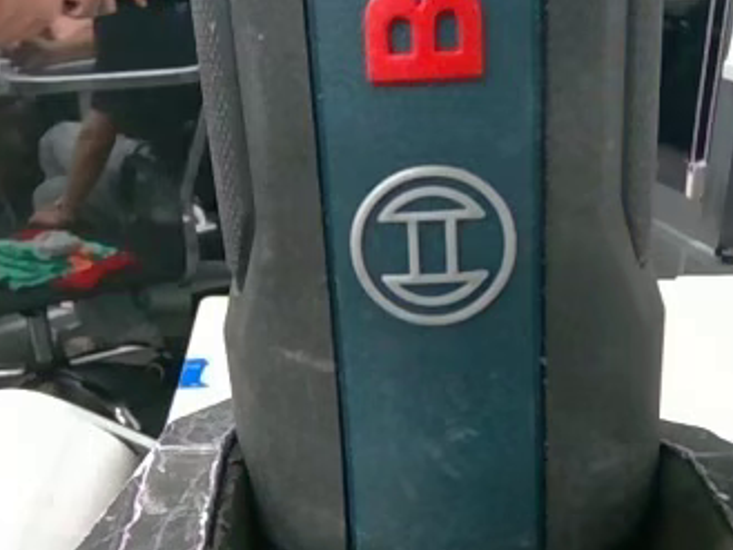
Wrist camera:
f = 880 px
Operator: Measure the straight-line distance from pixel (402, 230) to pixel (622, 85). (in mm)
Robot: 19 mm
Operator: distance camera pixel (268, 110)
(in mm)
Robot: 63 mm
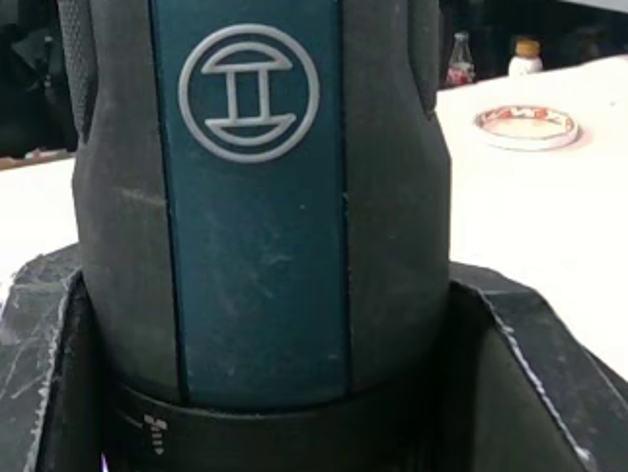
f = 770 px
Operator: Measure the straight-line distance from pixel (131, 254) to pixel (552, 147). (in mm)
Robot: 658 mm
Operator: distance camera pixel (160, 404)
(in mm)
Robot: 72 mm
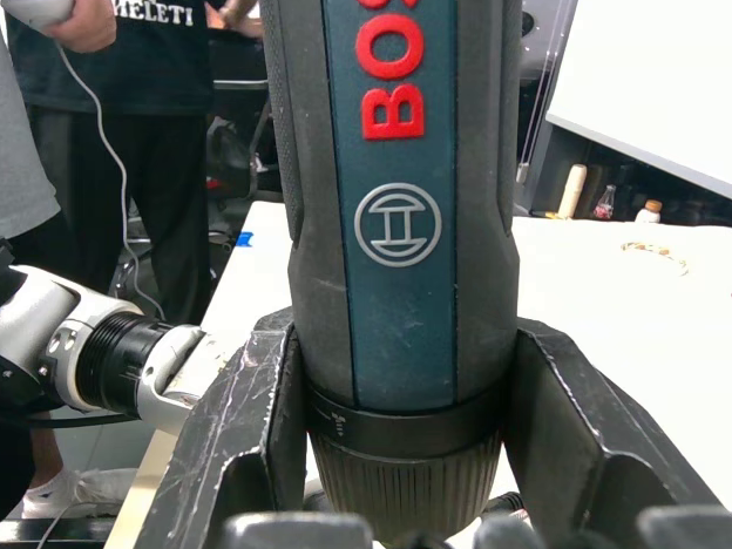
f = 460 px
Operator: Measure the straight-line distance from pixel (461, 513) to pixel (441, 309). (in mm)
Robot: 44 mm
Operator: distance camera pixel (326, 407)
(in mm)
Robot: 75 mm
